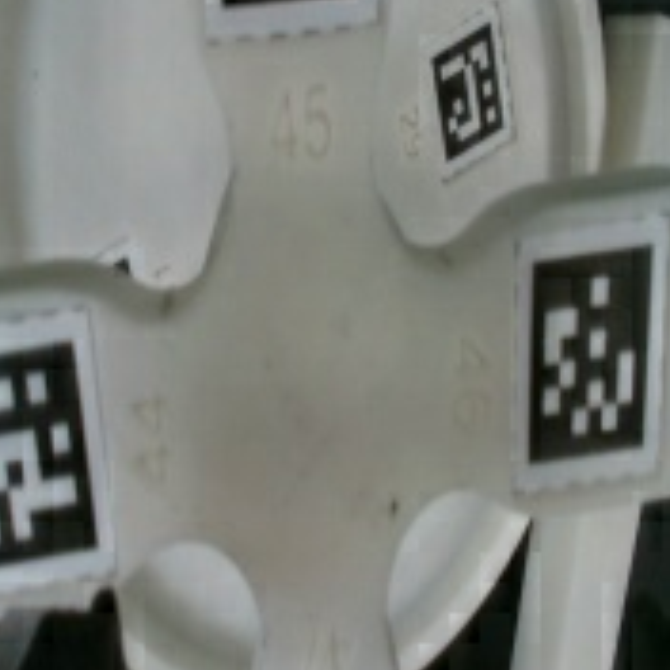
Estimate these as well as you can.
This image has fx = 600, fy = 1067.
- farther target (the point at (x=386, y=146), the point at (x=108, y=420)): The point at (x=386, y=146).
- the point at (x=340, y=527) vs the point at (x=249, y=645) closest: The point at (x=340, y=527).
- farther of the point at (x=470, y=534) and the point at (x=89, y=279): The point at (x=470, y=534).
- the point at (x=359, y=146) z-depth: 93 millimeters.
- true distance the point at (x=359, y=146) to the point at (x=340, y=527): 36 millimeters.
